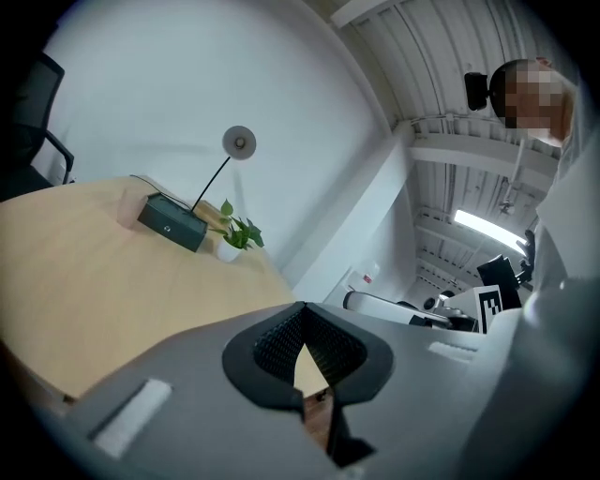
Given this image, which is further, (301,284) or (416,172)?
(416,172)

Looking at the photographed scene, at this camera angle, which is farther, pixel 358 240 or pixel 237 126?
pixel 358 240

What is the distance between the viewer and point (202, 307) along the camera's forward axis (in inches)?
10.72

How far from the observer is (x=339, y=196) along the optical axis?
1.320m

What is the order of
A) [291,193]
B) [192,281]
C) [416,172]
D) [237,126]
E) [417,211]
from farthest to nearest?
1. [417,211]
2. [416,172]
3. [291,193]
4. [237,126]
5. [192,281]

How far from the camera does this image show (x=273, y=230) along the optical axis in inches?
44.28

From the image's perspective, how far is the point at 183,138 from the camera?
58.1 centimetres

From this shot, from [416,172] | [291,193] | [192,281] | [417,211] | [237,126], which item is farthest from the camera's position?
[417,211]

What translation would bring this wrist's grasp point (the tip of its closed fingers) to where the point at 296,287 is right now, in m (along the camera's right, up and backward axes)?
(-0.043, -0.372, -1.053)

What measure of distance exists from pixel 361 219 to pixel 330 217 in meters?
0.298

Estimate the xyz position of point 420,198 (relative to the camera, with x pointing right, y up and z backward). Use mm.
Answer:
(2348, 770, -2247)

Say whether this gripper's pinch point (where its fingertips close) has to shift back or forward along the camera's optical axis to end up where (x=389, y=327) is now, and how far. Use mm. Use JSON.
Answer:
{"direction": "back", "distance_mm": 45}

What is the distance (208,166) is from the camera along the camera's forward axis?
0.727 metres

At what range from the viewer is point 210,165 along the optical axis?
2.400ft

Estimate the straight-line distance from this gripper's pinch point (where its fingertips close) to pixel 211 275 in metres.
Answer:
0.416

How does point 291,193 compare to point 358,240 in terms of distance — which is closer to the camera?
point 291,193

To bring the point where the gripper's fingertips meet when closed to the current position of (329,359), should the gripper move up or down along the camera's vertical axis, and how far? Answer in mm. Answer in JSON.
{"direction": "down", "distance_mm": 27}

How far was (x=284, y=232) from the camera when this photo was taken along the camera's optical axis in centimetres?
118.4

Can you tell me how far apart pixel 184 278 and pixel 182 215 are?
0.835ft

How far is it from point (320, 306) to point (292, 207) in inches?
42.43

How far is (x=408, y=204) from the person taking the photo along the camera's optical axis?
208.2cm

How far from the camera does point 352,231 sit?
126.1cm

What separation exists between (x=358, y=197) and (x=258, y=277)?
105.5 centimetres

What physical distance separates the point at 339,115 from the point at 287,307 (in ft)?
4.842

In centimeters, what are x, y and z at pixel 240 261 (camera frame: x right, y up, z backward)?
(-28.7, -11.3, -63.9)

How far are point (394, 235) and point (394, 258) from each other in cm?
72.5

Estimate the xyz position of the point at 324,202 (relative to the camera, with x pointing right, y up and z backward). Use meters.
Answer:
(0.220, 0.327, -1.273)
